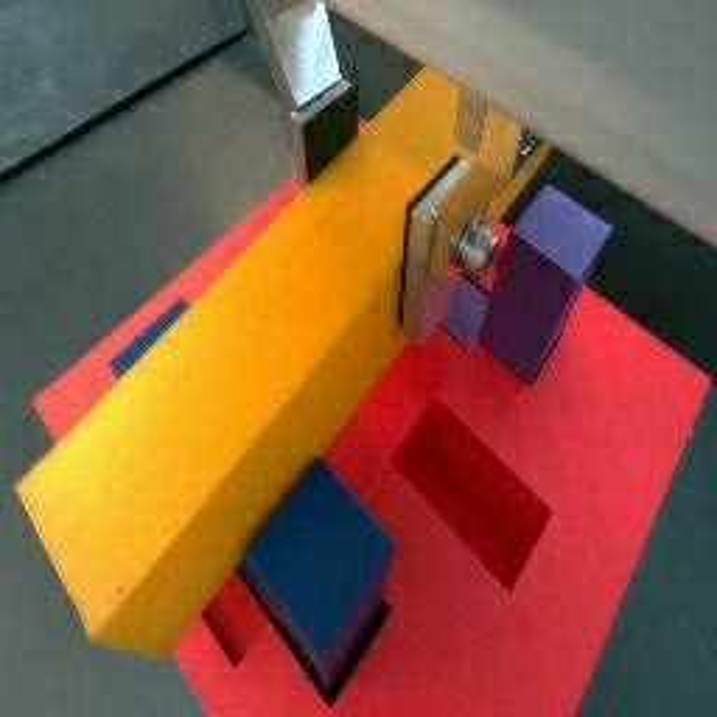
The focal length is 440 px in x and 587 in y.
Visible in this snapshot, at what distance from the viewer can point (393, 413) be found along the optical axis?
212mm

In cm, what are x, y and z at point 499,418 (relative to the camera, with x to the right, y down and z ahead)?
(6.8, 2.1, 20.0)

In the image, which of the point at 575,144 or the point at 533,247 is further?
the point at 533,247

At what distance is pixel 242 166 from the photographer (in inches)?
14.14

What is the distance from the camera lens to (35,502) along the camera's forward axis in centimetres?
9.1

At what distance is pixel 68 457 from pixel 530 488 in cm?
16.7

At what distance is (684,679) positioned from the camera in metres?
0.203

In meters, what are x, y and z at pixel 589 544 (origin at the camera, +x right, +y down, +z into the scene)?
(0.096, 0.056, 0.175)

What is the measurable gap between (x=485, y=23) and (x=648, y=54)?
0.070 ft

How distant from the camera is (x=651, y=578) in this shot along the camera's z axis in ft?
0.730

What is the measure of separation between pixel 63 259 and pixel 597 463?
35.1cm

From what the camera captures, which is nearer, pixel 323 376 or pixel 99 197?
pixel 323 376

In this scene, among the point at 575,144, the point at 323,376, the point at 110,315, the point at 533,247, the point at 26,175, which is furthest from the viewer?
the point at 26,175

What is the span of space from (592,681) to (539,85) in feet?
0.718

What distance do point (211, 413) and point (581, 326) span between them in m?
0.196

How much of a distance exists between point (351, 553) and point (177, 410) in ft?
0.177

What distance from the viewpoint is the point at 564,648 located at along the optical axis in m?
0.158

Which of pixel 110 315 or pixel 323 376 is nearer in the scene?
pixel 323 376

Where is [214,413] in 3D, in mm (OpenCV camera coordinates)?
(-31, 9, 100)

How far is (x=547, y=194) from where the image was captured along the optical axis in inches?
7.24

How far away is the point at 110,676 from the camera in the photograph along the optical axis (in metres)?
0.200

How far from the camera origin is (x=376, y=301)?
11.8 centimetres

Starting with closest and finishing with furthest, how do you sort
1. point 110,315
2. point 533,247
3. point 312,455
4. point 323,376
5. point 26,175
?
point 323,376, point 312,455, point 533,247, point 110,315, point 26,175
